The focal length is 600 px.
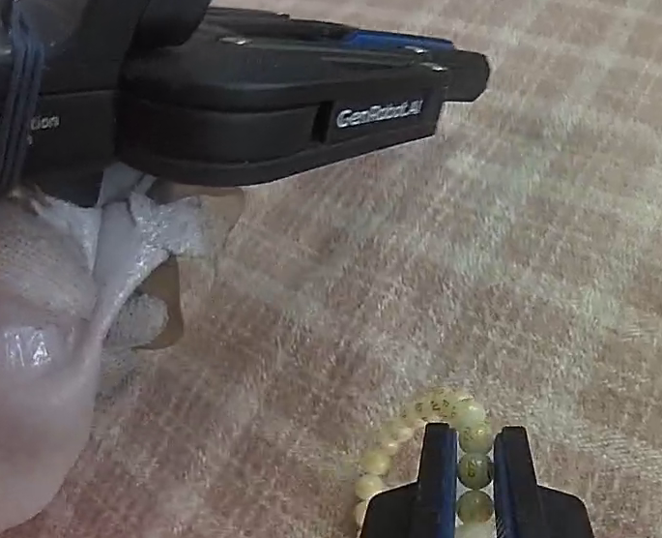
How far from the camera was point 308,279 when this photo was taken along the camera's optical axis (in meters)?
0.213

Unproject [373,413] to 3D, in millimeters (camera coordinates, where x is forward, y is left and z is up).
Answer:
(177, -12, -44)

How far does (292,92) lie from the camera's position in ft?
0.342

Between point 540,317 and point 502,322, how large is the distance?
0.040 ft

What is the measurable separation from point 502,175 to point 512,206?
16 millimetres

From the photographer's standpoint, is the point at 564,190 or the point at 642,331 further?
the point at 564,190

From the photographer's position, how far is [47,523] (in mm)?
199

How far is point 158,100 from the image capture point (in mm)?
96

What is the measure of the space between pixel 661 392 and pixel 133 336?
145mm

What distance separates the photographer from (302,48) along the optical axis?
0.123m

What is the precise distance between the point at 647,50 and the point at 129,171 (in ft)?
0.725

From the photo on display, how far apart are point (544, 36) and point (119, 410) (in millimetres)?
242

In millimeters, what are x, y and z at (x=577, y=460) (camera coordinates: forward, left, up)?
(146, -66, -53)

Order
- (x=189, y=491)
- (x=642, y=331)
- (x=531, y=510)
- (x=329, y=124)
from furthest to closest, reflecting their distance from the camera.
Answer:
(x=189, y=491)
(x=642, y=331)
(x=329, y=124)
(x=531, y=510)

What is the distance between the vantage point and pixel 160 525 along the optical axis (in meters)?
0.183

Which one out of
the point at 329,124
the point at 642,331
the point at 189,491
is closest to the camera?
the point at 329,124

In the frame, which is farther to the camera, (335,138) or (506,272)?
(506,272)

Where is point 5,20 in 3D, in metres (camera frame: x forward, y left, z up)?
(0.088, 0.060, 0.043)

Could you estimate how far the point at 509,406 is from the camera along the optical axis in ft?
0.531

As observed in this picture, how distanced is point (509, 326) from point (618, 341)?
3.4 centimetres

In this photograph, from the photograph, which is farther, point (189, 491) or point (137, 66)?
point (189, 491)

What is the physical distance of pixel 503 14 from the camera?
0.265 m

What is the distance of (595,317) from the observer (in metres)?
0.166
